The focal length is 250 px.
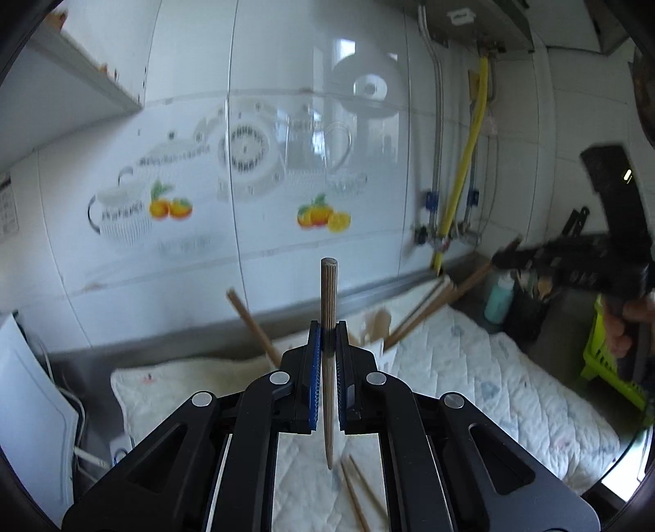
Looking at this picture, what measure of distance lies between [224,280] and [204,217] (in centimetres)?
10.7

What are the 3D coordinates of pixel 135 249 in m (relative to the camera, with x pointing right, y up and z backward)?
(-0.284, 0.022, -0.289)

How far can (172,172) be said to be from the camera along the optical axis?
0.280m

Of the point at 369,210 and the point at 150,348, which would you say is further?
the point at 369,210

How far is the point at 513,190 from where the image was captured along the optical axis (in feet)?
1.718

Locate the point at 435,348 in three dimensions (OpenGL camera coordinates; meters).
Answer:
(0.227, -0.181, -0.490)

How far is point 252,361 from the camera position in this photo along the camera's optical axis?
0.395 metres

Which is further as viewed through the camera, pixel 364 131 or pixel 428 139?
pixel 428 139

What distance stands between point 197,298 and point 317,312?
0.214 metres

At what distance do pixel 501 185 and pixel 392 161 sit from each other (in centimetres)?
37.4

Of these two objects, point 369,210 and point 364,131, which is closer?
point 364,131

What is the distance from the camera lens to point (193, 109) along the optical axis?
0.257 m

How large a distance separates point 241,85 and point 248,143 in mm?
91

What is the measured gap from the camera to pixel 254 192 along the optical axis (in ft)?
1.144

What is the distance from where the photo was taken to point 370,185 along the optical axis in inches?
17.17

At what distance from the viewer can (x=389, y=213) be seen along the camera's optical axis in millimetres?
480

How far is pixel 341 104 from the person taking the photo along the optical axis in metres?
0.351

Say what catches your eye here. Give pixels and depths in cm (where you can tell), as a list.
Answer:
- wooden chopstick (329, 360)
- quilted cloth (470, 368): 42.2 cm
- green basket (606, 360)
